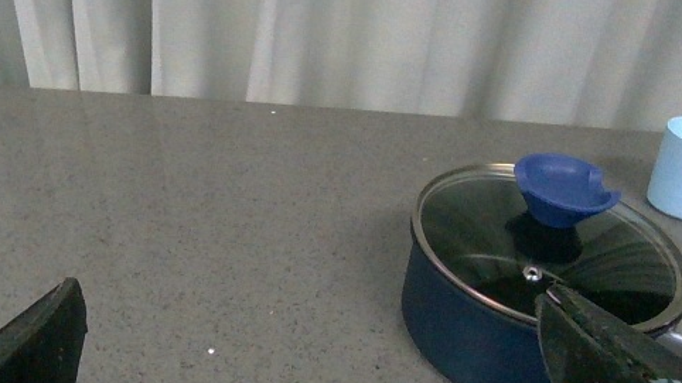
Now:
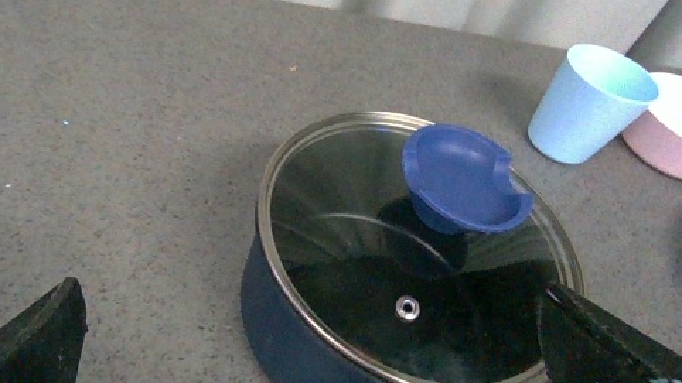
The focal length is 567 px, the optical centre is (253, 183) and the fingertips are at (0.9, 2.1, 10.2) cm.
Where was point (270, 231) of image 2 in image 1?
[423, 233]
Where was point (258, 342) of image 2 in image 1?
[419, 333]
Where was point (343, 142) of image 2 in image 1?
[471, 188]
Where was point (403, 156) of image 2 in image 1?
[516, 174]
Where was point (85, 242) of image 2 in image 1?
[279, 274]
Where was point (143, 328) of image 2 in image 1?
[328, 329]
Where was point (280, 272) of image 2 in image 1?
[430, 258]
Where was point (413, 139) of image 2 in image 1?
[521, 162]
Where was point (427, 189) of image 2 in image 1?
[534, 187]
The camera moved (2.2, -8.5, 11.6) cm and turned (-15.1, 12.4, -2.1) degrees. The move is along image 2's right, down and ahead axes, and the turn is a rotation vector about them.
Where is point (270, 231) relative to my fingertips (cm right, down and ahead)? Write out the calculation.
In image 1: (423, 233)
Lens distortion: small
Corrected for the turn = (423, 233) rotated by (15.1, -12.4, 2.1) degrees = (297, 87)
Disparity in y = 87 - 231 = -144 px
Pixels from centre = 87 - 183 = -96 px
Depth = (focal length * move down - pixels from centre * move ahead) / disparity = (567 * (-8.5) - (-96) * 11.6) / (-144) = (-4819.5 - (-1113.6)) / (-144) = -3705.9 / (-144) = 25.7 cm
Right of the camera = (x - centre x) * depth / focal length = (270 - 253) * 25.7 / 567 = 0.8 cm
Down from the camera = (y - centre y) * depth / focal length = (231 - 183) * 25.7 / 567 = 2.2 cm
Offset = (right, down, depth) - fingertips = (0.8, 2.2, 25.7) - (0.9, 2.1, 10.2) = (-0.1, 0.1, 15.5) cm
Between the fingers? no
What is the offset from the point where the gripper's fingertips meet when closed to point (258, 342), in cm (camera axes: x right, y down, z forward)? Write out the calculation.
In image 1: (419, 333)
Lens distortion: small
Corrected for the turn = (419, 333) rotated by (15.1, -12.4, 2.1) degrees = (285, 180)
Disparity in y = 180 - 342 = -162 px
Pixels from centre = 180 - 183 = -3 px
Depth = (focal length * move down - pixels from centre * move ahead) / disparity = (567 * (-8.5) - (-3) * 11.6) / (-162) = (-4819.5 - (-34.8)) / (-162) = -4784.7 / (-162) = 29.5 cm
Right of the camera = (x - centre x) * depth / focal length = (258 - 253) * 29.5 / 567 = 0.3 cm
Down from the camera = (y - centre y) * depth / focal length = (342 - 183) * 29.5 / 567 = 8.3 cm
Offset = (right, down, depth) - fingertips = (0.3, 8.3, 29.5) - (0.9, 2.1, 10.2) = (-0.6, 6.2, 19.3) cm
Between the fingers? no
